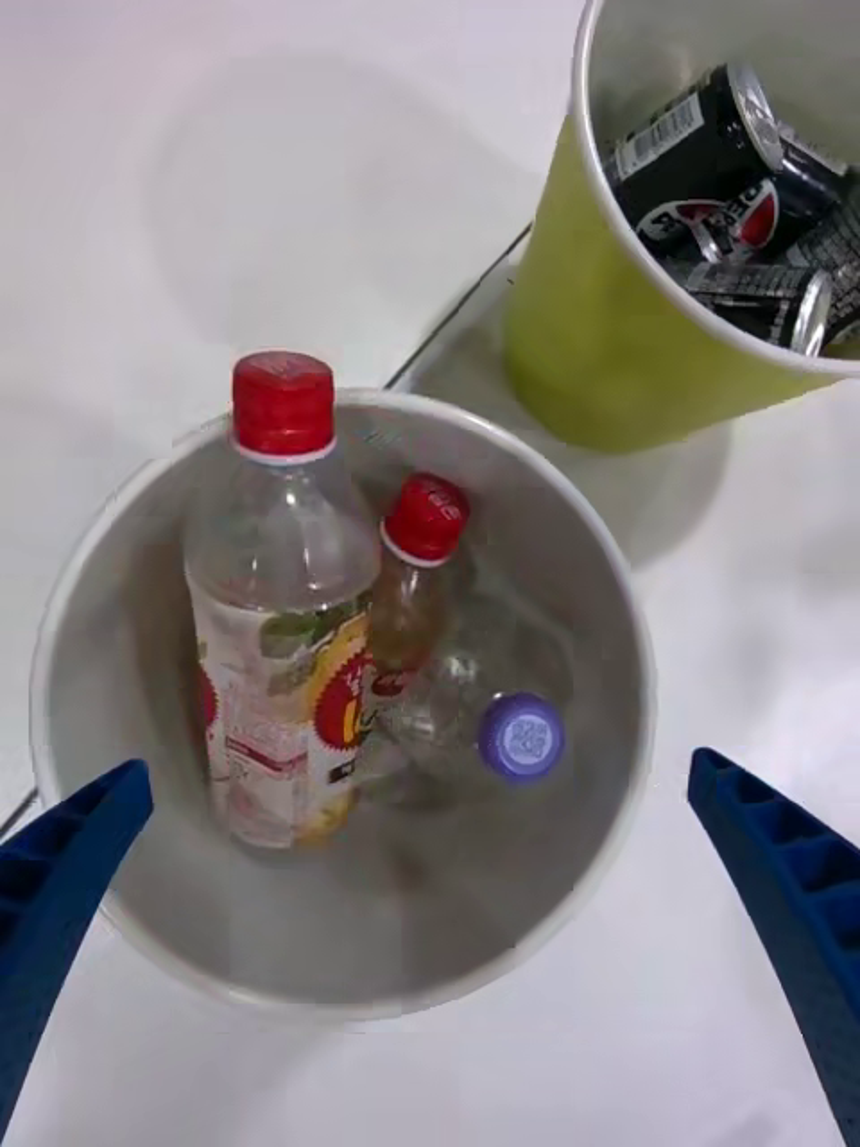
Q: teleop here, will the bigger red-capped bottle at [269, 610] fit between the pads at 10 cm open? Return a boolean.
A: True
Q: Find the distance between the purple-capped bottle at [493, 726] and the camera.
A: Approximately 25.8 cm.
Q: Tell me how far into the scene the bigger red-capped bottle at [269, 610] sits, measured from the camera.
A: Approximately 23.2 cm.
